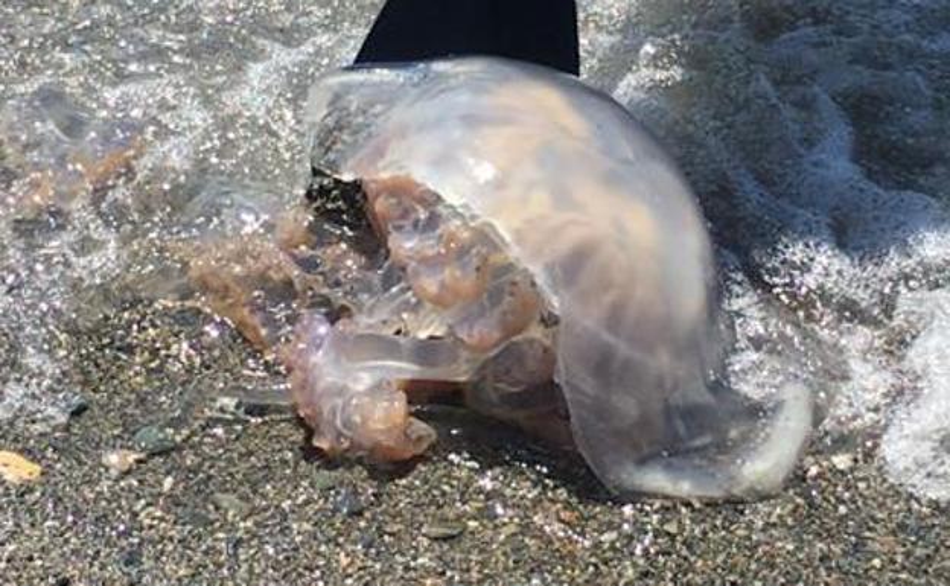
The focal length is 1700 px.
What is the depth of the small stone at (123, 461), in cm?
257.8
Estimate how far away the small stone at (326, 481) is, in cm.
254.0
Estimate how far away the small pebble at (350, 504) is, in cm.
249.8
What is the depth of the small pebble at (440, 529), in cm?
246.3
